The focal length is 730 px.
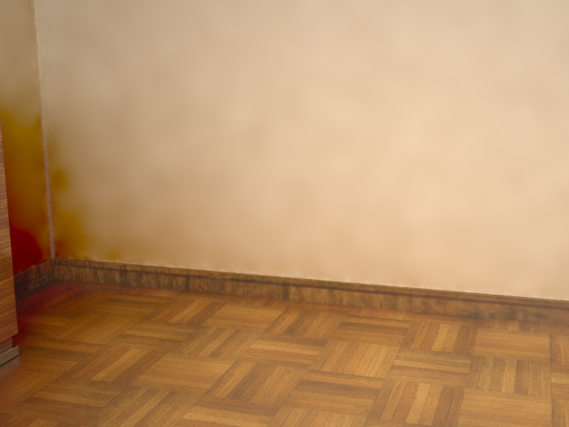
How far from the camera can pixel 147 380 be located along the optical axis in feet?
8.02

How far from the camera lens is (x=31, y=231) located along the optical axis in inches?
132

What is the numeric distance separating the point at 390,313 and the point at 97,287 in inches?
52.5

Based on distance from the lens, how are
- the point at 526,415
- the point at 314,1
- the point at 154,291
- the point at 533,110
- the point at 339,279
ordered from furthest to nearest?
the point at 154,291 > the point at 339,279 > the point at 314,1 > the point at 533,110 > the point at 526,415

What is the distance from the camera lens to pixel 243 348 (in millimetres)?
2670

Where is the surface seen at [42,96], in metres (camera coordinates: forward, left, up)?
(3.34, 1.09, 0.53)

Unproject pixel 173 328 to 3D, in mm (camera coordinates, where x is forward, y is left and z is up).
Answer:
(2874, 424, -439)

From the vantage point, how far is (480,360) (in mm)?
2504

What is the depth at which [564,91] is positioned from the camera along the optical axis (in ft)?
8.52

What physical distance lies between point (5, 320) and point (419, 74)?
1.73 m

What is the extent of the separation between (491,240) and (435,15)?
895mm

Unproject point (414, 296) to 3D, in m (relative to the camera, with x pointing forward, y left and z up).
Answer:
(2.96, -0.53, -0.34)

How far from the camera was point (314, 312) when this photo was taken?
9.82 ft

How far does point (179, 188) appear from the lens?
321 centimetres

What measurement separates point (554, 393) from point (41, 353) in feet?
5.73

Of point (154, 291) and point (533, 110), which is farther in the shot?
point (154, 291)

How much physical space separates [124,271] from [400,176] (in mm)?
1359

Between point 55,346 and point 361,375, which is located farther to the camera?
point 55,346

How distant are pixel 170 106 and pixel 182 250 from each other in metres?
0.64

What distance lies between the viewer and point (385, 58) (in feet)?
9.15

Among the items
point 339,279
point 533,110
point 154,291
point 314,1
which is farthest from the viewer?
point 154,291

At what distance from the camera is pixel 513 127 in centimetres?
269

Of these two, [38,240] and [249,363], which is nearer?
[249,363]
